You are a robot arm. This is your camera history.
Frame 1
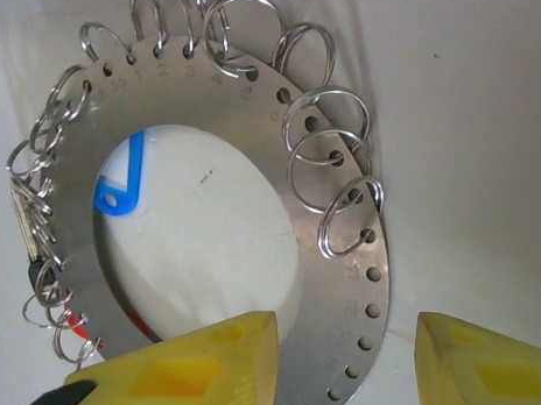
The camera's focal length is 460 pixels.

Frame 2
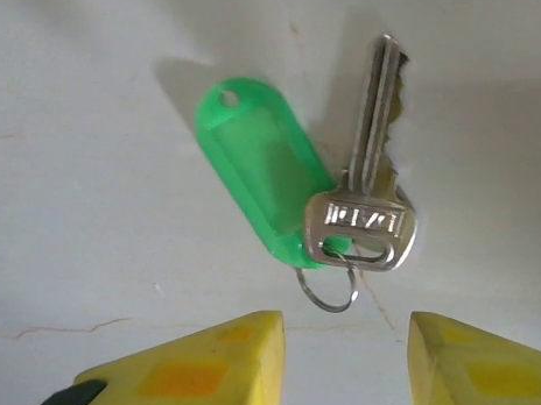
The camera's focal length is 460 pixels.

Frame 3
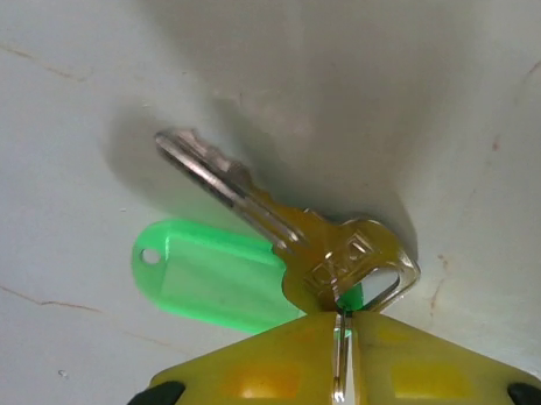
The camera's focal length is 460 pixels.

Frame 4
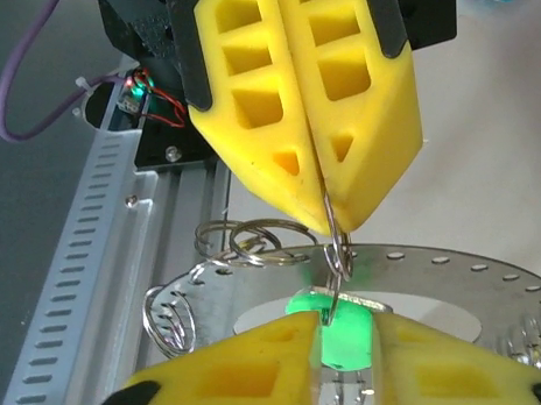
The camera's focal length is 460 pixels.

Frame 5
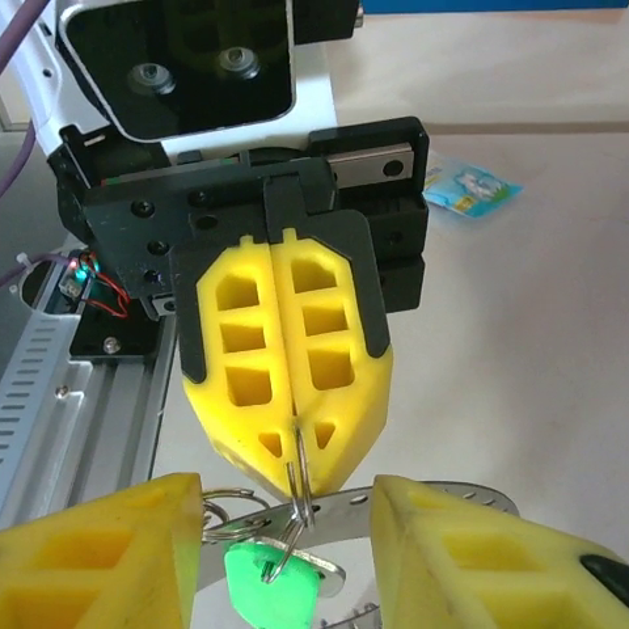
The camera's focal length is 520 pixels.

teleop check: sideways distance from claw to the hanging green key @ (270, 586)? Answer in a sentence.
It's 4mm to the left.
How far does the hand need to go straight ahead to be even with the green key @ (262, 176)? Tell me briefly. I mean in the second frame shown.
20mm from the fingertips.
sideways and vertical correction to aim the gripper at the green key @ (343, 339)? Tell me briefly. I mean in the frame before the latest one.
1mm to the left and 21mm down in the gripper's frame.
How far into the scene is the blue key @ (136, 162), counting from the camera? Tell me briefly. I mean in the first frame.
About 159mm.
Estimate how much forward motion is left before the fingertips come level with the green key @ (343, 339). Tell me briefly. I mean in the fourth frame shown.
Approximately 18mm.
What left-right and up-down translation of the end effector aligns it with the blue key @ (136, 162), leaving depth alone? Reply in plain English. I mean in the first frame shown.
Needs 73mm to the left and 3mm up to point at the blue key @ (136, 162).
